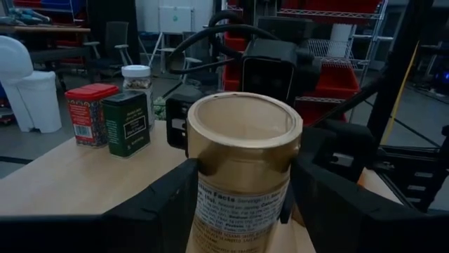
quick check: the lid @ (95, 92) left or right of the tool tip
Left.
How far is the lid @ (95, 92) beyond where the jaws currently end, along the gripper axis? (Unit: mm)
219 mm.
